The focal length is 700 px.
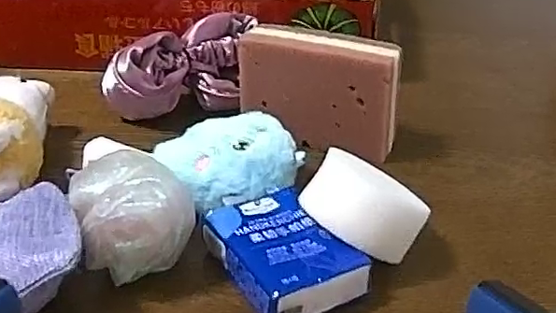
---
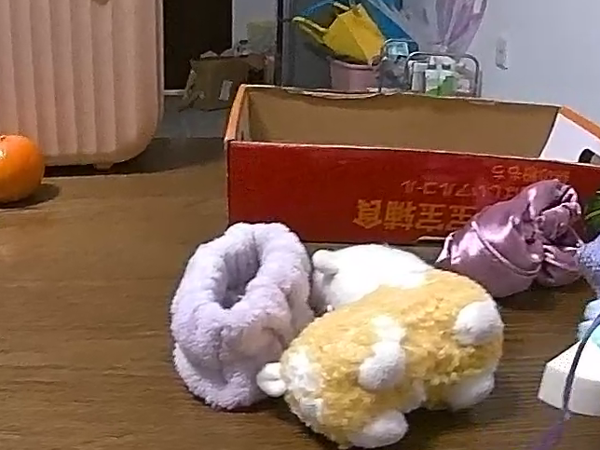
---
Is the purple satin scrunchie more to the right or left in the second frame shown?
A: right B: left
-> A
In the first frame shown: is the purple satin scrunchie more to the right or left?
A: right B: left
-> B
